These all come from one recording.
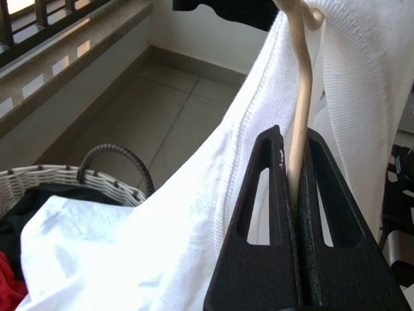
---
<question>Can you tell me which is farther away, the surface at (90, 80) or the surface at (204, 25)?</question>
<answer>That's the surface at (204, 25).</answer>
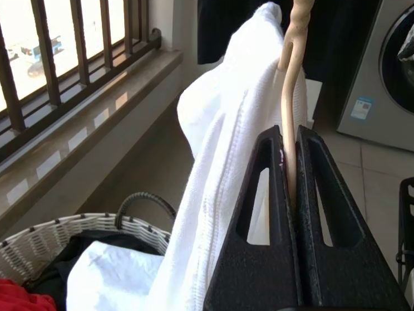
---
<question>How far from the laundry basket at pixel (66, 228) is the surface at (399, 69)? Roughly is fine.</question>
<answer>approx 1.3 meters</answer>
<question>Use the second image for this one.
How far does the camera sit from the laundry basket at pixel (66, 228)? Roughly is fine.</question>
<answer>0.7 meters.</answer>
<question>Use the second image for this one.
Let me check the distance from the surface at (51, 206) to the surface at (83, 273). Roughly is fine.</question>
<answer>About 0.4 meters.</answer>
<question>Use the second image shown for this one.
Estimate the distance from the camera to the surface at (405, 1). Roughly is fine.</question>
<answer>About 1.2 meters.</answer>
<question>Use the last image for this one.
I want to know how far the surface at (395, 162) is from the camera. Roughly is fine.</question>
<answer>1.5 meters from the camera.</answer>
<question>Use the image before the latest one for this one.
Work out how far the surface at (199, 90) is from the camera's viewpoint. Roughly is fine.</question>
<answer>1.5 meters.</answer>
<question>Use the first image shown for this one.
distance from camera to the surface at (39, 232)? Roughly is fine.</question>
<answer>It's 0.5 meters away.</answer>
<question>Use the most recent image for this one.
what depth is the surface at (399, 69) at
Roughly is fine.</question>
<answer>Close to 1.3 meters.</answer>
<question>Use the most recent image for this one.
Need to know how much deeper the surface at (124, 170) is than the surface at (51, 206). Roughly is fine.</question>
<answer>The gap is 0.4 meters.</answer>
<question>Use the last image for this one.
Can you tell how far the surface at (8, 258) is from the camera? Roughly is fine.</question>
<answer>Estimated at 0.6 meters.</answer>
